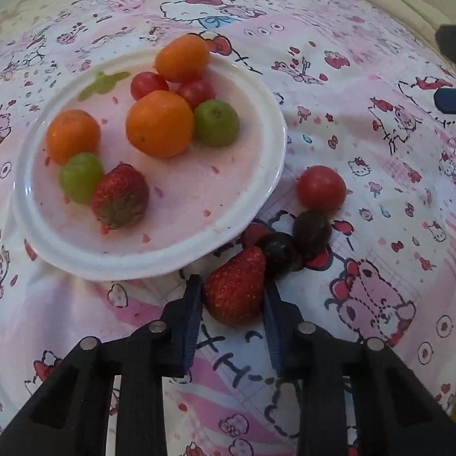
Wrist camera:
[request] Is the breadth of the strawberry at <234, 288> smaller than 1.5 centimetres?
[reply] No.
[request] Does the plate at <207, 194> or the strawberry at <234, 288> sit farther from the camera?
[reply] The plate is the more distant one.
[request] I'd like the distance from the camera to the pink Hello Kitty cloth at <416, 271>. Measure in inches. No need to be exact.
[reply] Around 5 inches.
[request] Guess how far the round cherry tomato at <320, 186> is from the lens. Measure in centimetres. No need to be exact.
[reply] It's 13 centimetres away.
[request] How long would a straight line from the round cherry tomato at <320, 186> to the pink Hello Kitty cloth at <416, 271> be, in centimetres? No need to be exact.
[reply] Straight line: 9 centimetres.
